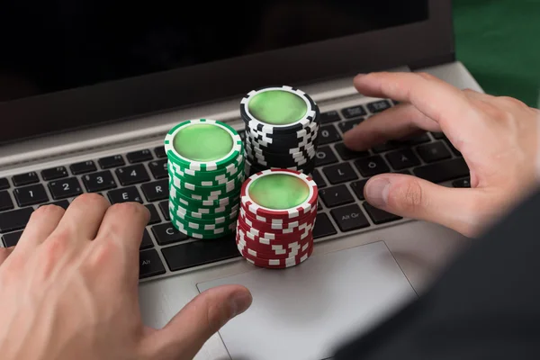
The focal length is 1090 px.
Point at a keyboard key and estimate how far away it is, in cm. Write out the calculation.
Position in the image: (200, 253)
Edge pixels: (165, 259), (237, 247)
Size in the image = √((237 - 165)² + (259 - 247)²) = 73 px
Real size ≈ 4.0 cm
Depth = focal length × real size / size in the image = 1090 × 4.0 / 73 = 59.7 cm
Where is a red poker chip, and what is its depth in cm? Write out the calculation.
Position in the image: (274, 234)
Edge pixels: (237, 229), (311, 231)
Size in the image = √((311 - 237)² + (231 - 229)²) = 74 px
Real size ≈ 3.9 cm
Depth = focal length × real size / size in the image = 1090 × 3.9 / 74 = 57.4 cm
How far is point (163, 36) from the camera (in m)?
0.648
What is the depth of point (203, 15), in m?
0.651
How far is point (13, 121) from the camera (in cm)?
63.5
